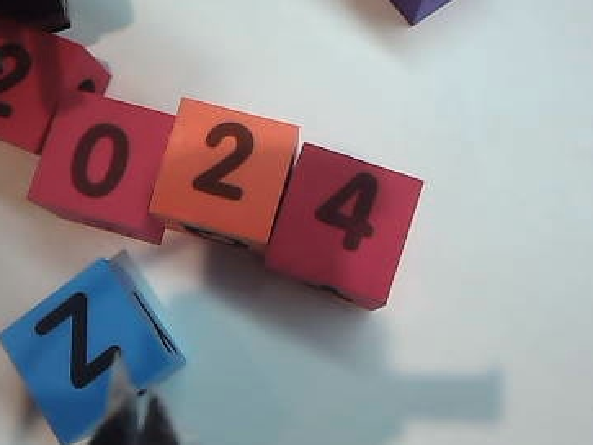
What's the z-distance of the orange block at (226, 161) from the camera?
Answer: about 30.1 cm
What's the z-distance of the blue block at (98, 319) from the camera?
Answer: about 28.9 cm
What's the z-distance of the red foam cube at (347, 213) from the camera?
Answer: about 29.2 cm
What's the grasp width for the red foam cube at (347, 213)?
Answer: about 4.8 cm
